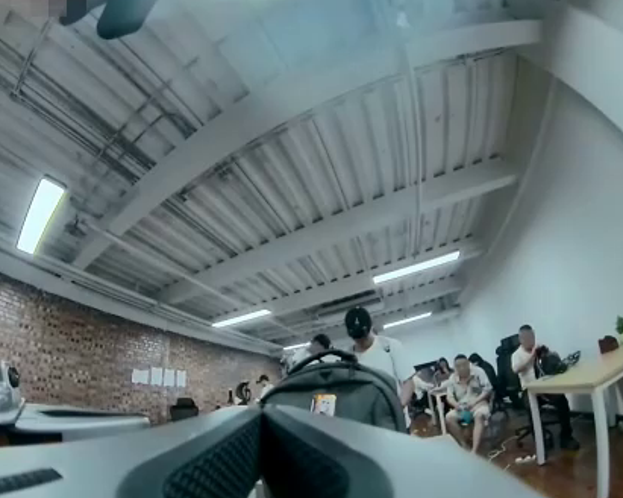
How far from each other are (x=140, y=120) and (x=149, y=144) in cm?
22.7

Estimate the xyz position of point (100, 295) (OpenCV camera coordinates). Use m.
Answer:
(-3.069, 0.586, 2.456)

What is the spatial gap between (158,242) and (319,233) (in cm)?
201.5

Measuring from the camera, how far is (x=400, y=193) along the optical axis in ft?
8.677

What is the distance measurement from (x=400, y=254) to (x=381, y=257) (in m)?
0.351

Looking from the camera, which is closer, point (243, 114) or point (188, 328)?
point (243, 114)

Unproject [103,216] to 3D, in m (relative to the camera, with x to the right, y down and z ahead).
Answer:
(-2.142, -0.438, 1.838)

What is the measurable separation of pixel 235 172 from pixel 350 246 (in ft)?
6.539

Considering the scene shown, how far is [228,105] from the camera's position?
156.4 centimetres

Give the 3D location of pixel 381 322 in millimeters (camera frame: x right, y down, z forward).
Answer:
(1598, 1592, 5007)

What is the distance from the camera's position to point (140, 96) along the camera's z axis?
1261 mm

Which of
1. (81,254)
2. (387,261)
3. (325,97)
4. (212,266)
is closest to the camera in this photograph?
(325,97)

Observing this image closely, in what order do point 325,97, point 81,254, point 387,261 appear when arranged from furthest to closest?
point 387,261 → point 81,254 → point 325,97

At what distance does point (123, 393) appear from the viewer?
2.201 meters

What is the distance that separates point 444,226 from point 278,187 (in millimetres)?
2613

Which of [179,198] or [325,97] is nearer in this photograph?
[325,97]

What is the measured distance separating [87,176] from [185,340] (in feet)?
11.350

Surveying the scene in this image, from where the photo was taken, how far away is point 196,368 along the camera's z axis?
3758mm

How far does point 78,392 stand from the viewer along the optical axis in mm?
1611

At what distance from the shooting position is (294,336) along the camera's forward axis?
480.9 cm

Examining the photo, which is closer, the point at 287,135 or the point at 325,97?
the point at 325,97

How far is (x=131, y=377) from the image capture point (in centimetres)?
244.3

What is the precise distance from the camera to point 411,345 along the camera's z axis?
4808mm
